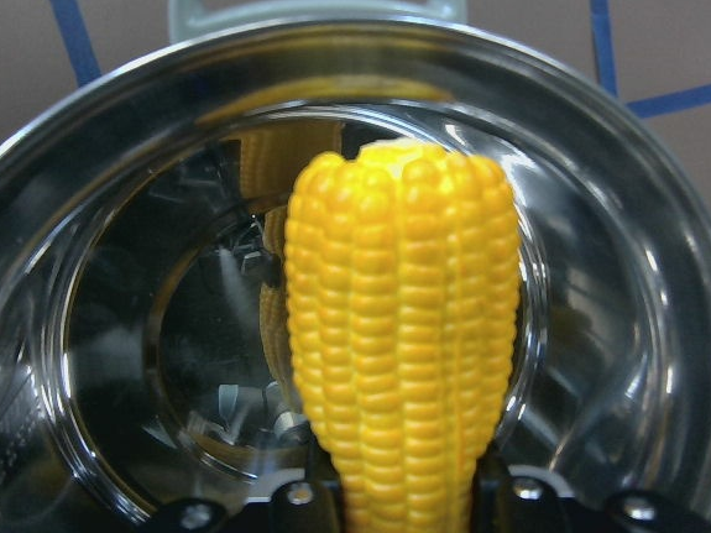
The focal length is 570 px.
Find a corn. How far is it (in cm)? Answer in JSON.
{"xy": [401, 247], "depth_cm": 11.1}
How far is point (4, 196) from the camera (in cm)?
12.4
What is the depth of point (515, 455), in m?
0.22
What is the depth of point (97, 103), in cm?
12.3
